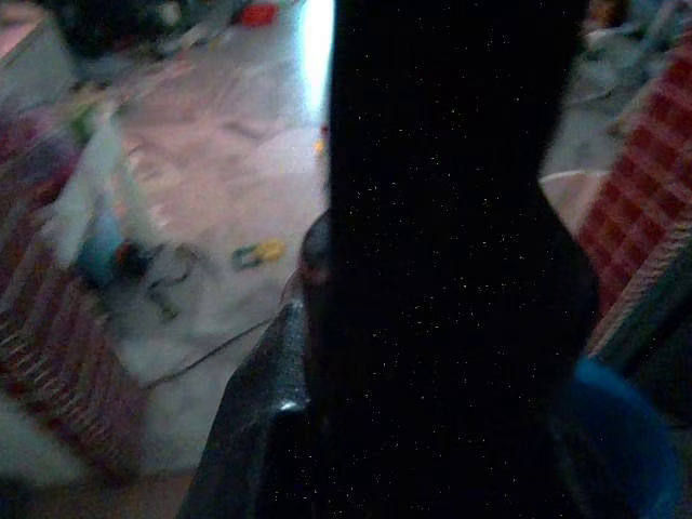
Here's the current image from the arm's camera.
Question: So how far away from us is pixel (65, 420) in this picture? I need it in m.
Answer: Roughly 0.656 metres

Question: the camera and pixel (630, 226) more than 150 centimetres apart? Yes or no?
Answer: No

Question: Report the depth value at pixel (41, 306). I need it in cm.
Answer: Roughly 60.5 centimetres

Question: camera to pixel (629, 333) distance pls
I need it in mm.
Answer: Roughly 765 millimetres

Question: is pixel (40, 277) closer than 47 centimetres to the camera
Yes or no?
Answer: No

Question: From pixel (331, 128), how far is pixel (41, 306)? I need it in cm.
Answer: Roughly 69.6 centimetres

